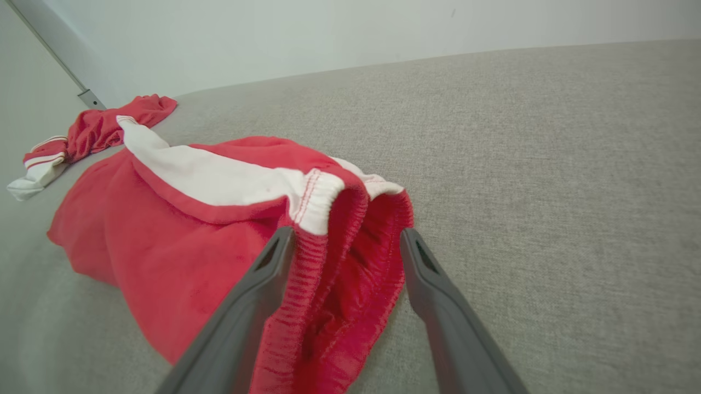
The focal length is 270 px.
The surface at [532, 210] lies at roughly 0.139 m from the camera.
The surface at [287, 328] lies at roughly 0.098 m from the camera.
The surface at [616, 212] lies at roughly 0.127 m from the camera.
